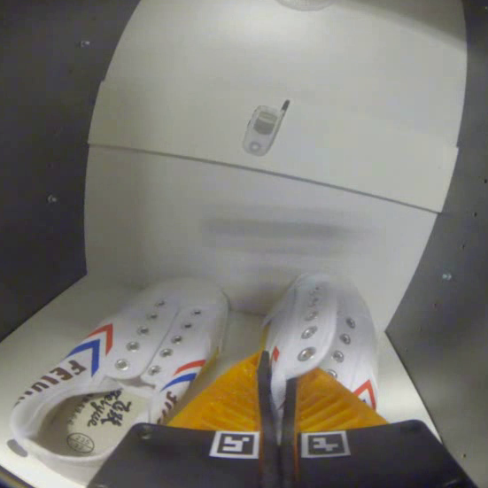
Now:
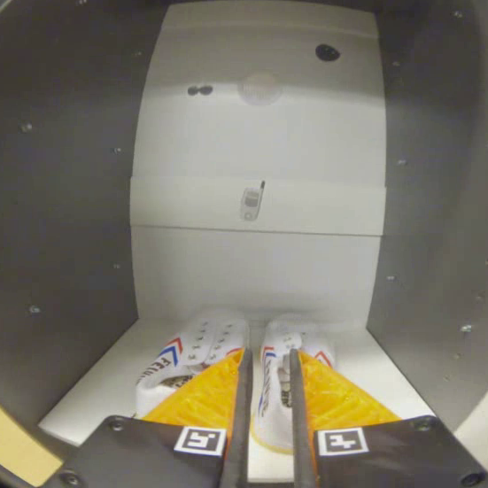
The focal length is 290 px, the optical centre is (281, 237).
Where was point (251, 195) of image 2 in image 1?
[266, 117]
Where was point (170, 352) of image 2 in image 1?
[90, 349]
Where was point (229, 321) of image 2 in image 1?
[199, 305]
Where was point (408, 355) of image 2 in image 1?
[444, 389]
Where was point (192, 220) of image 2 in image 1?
[172, 147]
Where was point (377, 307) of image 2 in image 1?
[410, 310]
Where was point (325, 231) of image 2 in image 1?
[363, 190]
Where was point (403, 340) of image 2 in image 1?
[441, 366]
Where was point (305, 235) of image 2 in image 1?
[334, 190]
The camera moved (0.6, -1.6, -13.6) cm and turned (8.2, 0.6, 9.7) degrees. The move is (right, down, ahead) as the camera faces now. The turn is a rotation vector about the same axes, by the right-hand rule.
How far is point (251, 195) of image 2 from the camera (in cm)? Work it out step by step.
Match in image 1: (266, 117)
Lens distortion: too large to triangulate
Estimated depth: about 39.7 cm
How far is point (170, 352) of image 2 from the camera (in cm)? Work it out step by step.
Match in image 1: (90, 349)
Lens distortion: too large to triangulate
Estimated depth: about 27.3 cm
